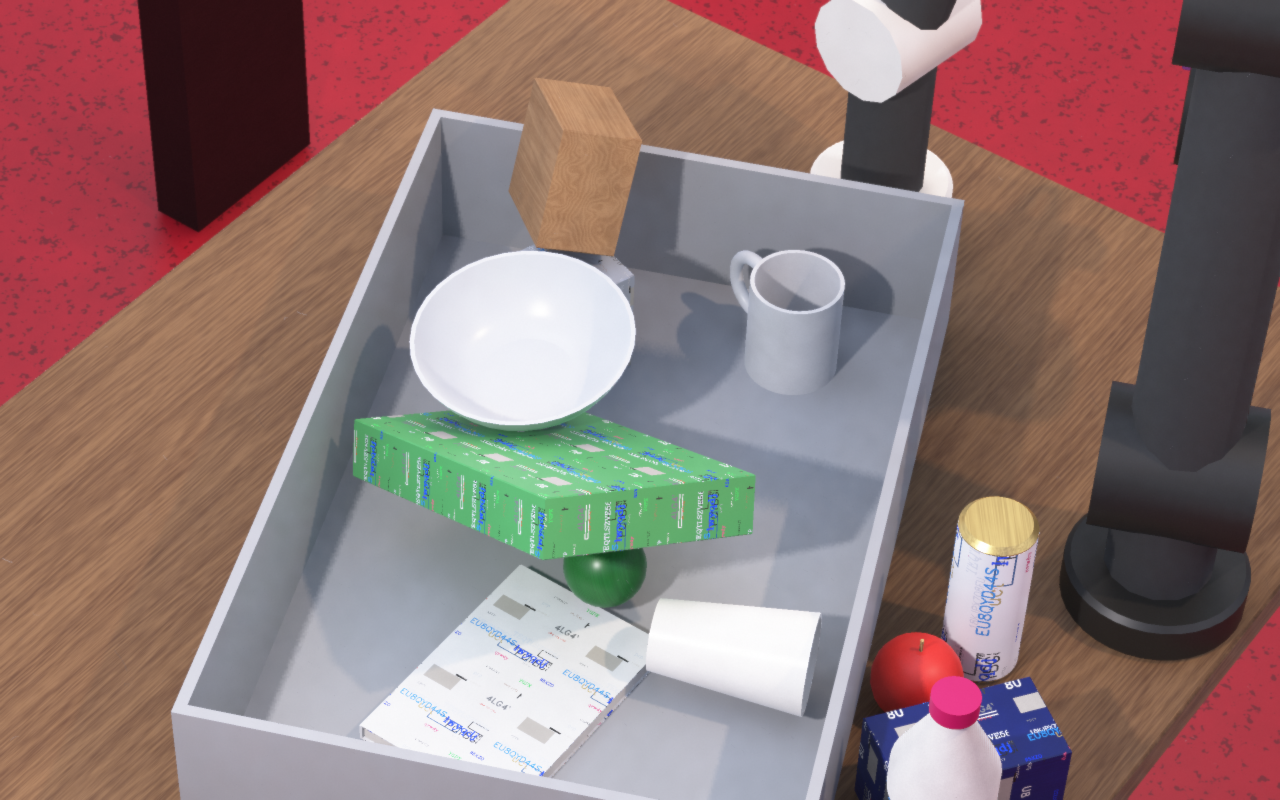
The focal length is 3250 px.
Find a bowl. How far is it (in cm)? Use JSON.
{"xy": [522, 340], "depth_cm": 228.2}
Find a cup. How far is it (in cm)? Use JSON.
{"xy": [737, 650], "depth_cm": 212.2}
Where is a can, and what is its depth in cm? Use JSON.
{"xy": [990, 586], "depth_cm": 212.0}
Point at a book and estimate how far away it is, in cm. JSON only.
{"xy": [516, 681], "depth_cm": 215.9}
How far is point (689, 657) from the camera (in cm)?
213.0
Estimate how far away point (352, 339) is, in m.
2.260
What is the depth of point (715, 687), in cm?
213.9
